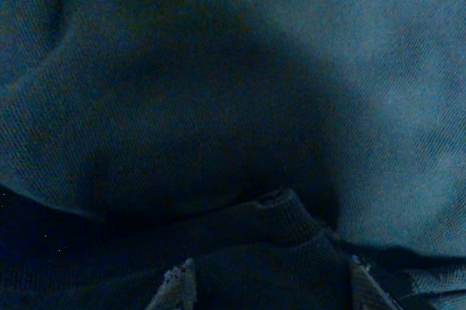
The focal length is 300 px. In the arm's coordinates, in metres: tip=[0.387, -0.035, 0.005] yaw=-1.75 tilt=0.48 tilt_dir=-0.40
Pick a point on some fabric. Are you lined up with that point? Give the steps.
Fabric: at (166, 107)
Spot straight below the gripper: (268, 268)
Gap right in the image ≈ -0.034 m
Gap up in the image ≈ 0.053 m
Image right, in the arm's axes = (cos(yaw), sin(yaw)) = (cos(-1.75), sin(-1.75)) = (-0.178, -0.984)
Image up, in the arm's axes = (-sin(yaw), cos(yaw)) = (0.984, -0.178)
Move = gap right * image right + gap up * image up = -0.034 * (-0.178, -0.984) + 0.053 * (0.984, -0.178) = (0.058, 0.024) m
Goal = tip + move = (0.387, -0.035) + (0.058, 0.024) = (0.445, -0.011) m
Distance to move = sqrt(0.058^2 + 0.024^2) = 0.063 m
Lined up (within 0.02 m)? 0.063 >= 0.02, so no
